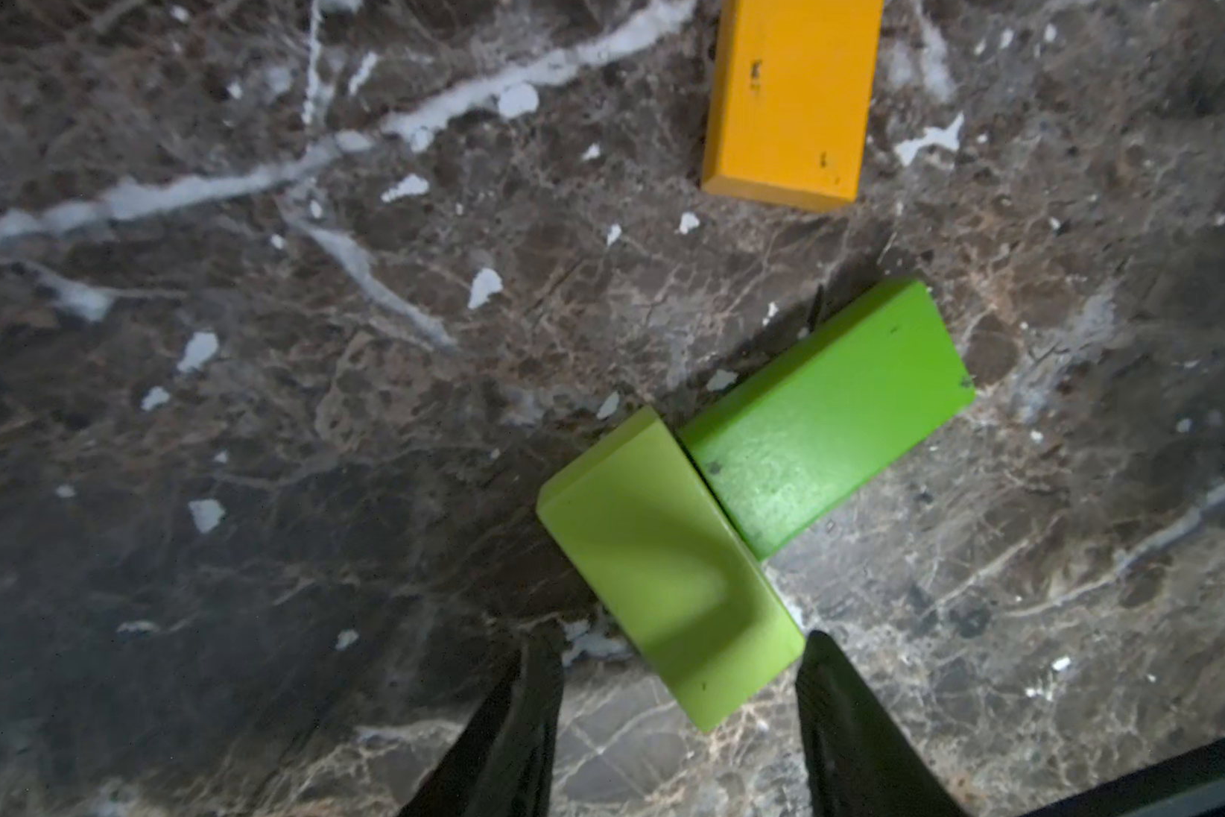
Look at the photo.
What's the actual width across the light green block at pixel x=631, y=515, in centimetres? Best guess: 2.9 cm.
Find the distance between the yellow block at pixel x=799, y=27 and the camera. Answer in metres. The depth is 0.095 m.
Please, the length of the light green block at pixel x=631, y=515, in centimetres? I'd put the light green block at pixel x=631, y=515 at 6.2 cm.
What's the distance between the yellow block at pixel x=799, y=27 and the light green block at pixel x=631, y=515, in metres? About 0.094 m.
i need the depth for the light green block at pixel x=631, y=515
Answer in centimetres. Depth: 10.0 cm.
